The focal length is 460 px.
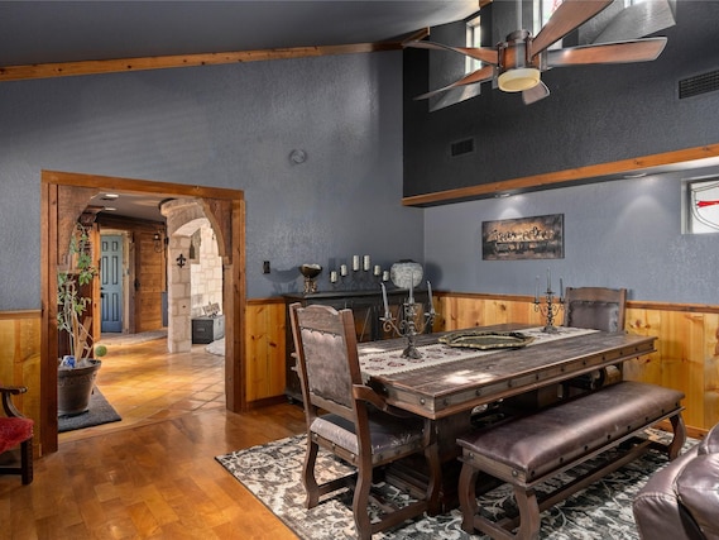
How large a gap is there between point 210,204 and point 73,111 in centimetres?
121

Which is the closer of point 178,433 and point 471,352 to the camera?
point 471,352

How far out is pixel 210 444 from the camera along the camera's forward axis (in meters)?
3.36

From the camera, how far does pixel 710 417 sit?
11.5 ft

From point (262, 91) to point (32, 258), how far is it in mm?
2409

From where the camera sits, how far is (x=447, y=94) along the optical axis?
5.01 metres

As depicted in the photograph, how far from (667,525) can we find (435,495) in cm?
147

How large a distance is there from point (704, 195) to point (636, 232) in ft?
1.75

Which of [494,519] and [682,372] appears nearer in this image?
[494,519]

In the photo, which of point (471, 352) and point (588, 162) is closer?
point (471, 352)

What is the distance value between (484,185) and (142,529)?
389cm

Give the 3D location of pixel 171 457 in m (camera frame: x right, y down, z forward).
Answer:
(-1.29, 1.28, 3.13)

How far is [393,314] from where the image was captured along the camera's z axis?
463cm

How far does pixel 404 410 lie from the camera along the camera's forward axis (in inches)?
87.8

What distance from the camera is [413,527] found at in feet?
7.37

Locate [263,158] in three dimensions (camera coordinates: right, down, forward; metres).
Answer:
(-0.92, -1.06, 4.36)

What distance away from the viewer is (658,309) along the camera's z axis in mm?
3711

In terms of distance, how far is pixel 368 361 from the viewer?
2507 mm

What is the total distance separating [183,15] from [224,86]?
112 centimetres

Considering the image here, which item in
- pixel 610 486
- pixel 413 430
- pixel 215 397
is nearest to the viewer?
pixel 413 430

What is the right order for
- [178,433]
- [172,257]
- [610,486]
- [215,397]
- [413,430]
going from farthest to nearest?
[172,257], [215,397], [178,433], [610,486], [413,430]

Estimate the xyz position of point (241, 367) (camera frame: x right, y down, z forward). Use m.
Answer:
(-1.08, 0.89, 4.18)

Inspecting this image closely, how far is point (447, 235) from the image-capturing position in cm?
547
